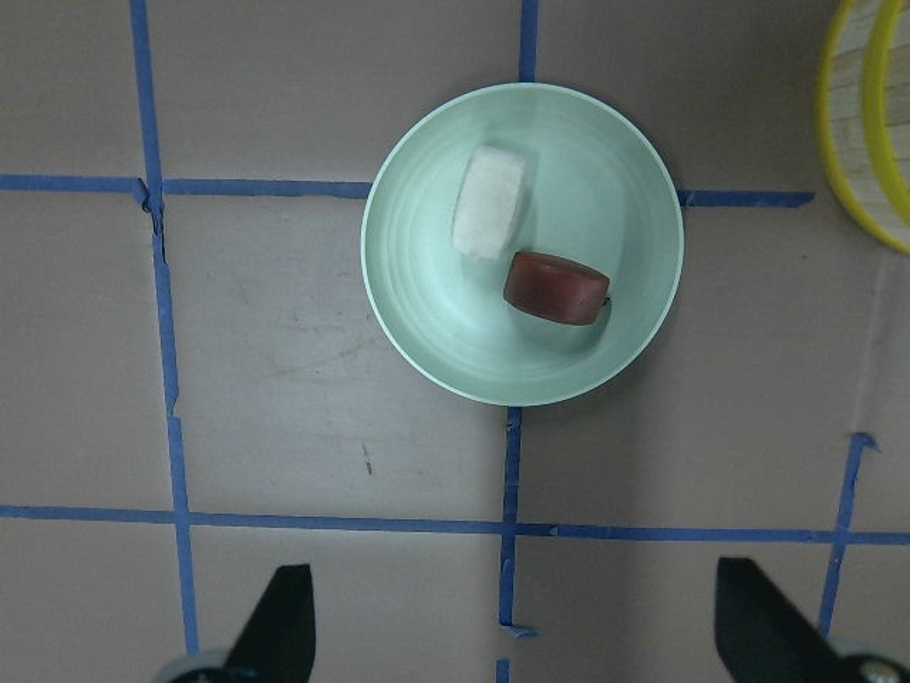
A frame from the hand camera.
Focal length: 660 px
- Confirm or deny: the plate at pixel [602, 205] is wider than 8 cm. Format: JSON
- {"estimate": true}
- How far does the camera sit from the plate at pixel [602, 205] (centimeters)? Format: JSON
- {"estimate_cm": 42}
